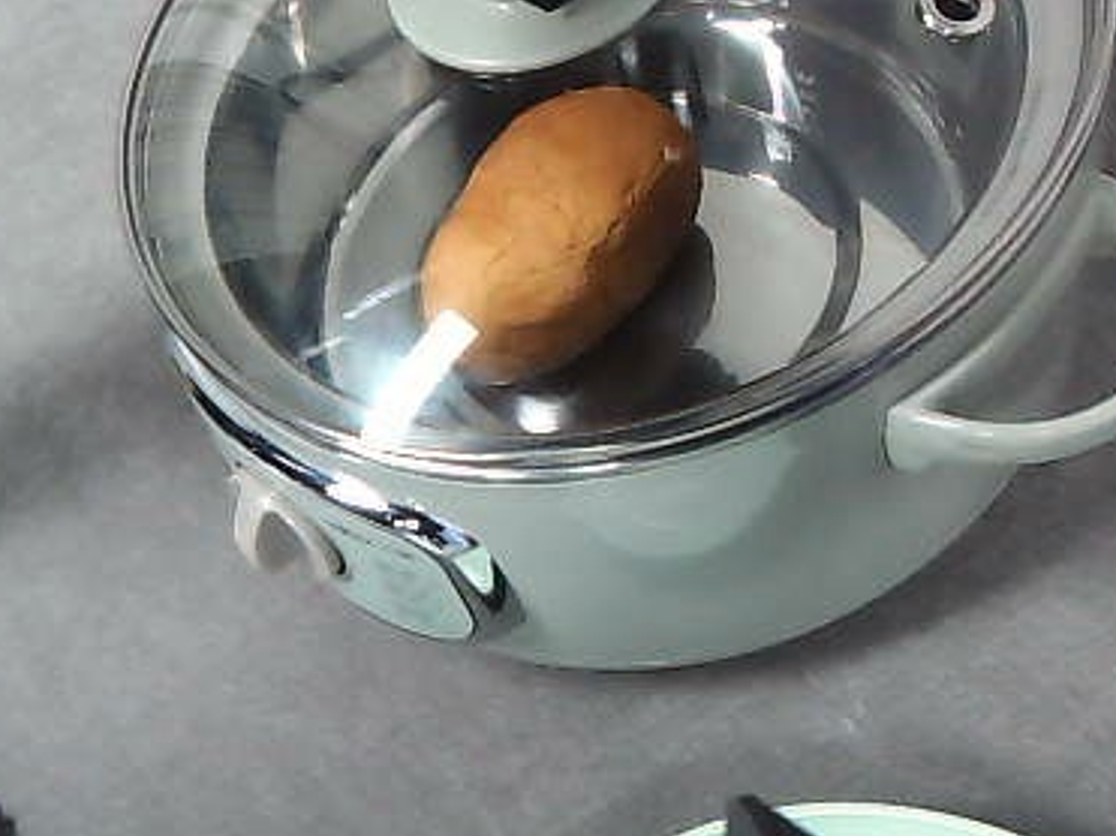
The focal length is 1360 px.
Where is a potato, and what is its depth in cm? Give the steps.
Location: (573, 212)
Opposite edges: (468, 319), (672, 115)
Span in pixels = sqrt((672 - 468)**2 + (319 - 115)**2) = 288 px
Real span ~ 8.0 cm
Distance = focal length * real span / span in pixels = 1360 * 8.0 / 288 = 37.8 cm
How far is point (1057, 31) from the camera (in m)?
0.30
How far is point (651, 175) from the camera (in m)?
0.37
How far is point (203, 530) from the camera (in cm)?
47.5
